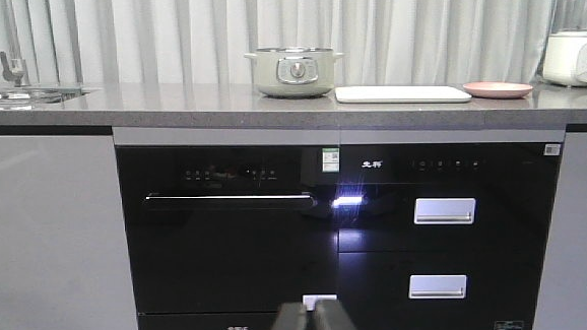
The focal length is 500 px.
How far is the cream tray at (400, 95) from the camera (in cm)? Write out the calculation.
Real size ≈ 38.8 cm
Edges: (335, 95), (470, 95)
Size in pixels = 470 - 335 = 135 px
Depth = focal length · real size / size in pixels = 500 · 38.8 / 135 = 143.7 cm
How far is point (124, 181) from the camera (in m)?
1.332
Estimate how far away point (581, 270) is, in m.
1.408
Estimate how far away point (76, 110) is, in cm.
129.1
